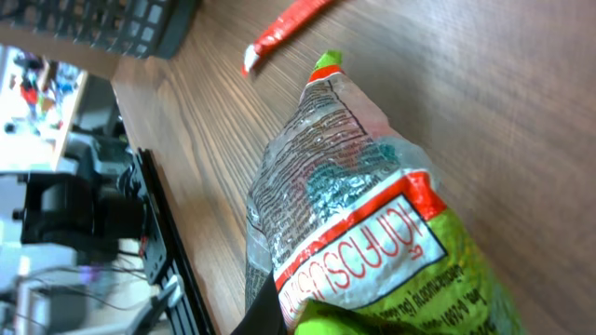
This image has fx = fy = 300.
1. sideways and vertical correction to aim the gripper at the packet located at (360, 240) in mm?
right by 16 mm, then up by 26 mm
